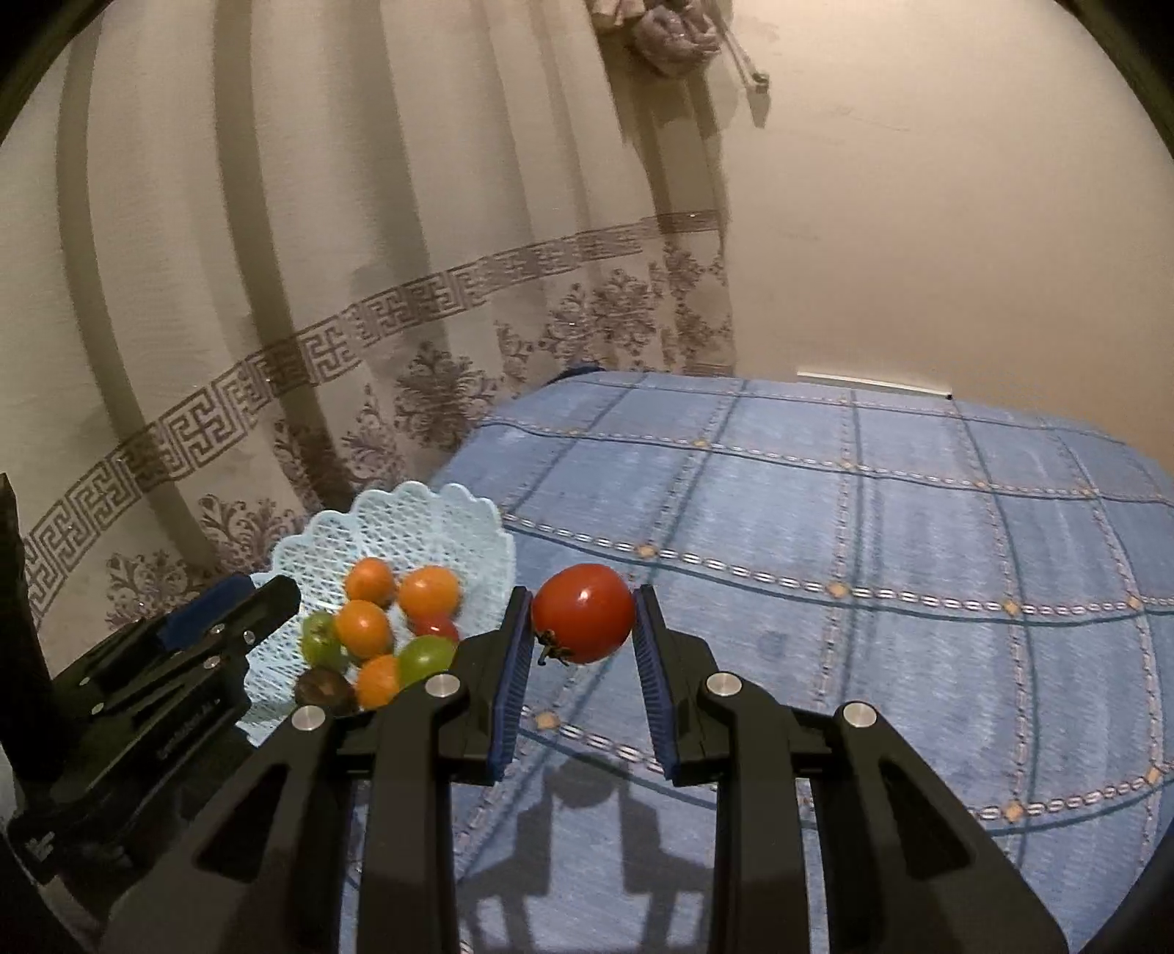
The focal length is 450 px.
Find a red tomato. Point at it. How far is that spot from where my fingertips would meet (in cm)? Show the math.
Where the fingertips would meet: pixel (586, 610), depth ≈ 12.9 cm
Red tomato: pixel (582, 613), depth ≈ 10.8 cm
Forward = object depth - fingertip depth = 10.8 - 12.9 = -2.1 cm
Right of the fingertips ≈ -0.1 cm
Down from the fingertips ≈ -0.5 cm
Total distance = sqrt(forward^2 + right^2 + down^2) = sqrt((-2.1)^2 + (-0.1)^2 + (-0.5)^2) = 2.2 cm
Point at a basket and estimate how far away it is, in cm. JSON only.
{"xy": [412, 507], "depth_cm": 32.2}
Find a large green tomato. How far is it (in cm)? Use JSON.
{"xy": [426, 657], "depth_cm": 20.1}
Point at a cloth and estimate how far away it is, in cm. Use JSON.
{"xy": [881, 551], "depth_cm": 24.6}
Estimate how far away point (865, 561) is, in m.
0.245
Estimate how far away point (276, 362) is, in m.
0.341
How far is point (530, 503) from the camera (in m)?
0.361
